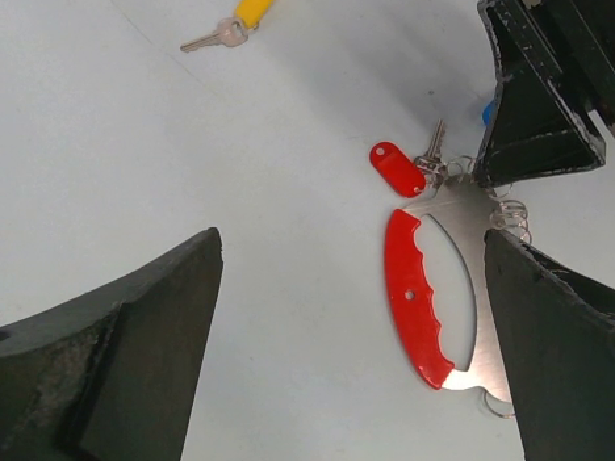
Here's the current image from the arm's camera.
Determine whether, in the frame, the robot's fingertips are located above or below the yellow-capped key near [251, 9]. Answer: Below.
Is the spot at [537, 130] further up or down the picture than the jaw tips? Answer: Up.
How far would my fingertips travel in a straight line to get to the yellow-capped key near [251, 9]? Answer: Approx. 12.0 in.
